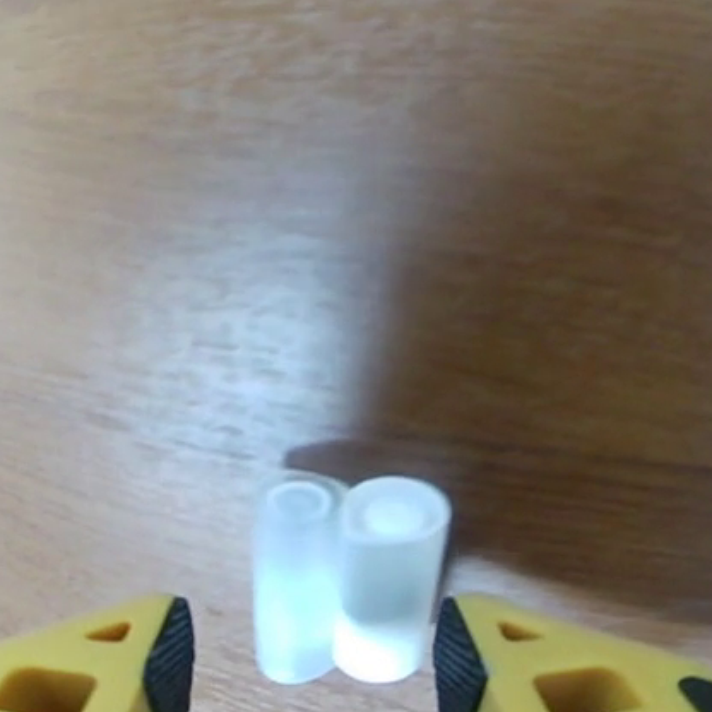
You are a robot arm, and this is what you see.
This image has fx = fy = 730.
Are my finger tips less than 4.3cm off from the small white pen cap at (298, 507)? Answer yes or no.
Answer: yes
